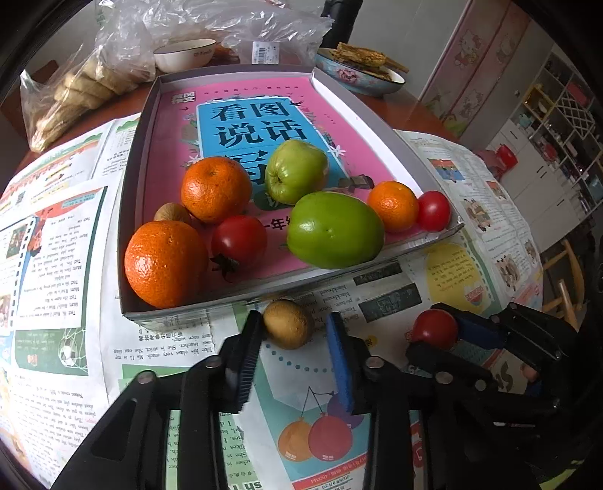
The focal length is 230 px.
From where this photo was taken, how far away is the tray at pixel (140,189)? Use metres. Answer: The tray at pixel (140,189) sits about 0.133 m away.
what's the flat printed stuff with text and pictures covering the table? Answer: It's newspaper.
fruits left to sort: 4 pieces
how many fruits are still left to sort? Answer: 4 pieces
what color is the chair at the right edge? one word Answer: Brown
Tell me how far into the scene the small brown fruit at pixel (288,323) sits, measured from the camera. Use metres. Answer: It's 0.110 m away.
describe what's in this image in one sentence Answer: A gripper is reaching for a small round brown fruit on a newspaper-covered table, in front of a shallow box holding assorted fruit.
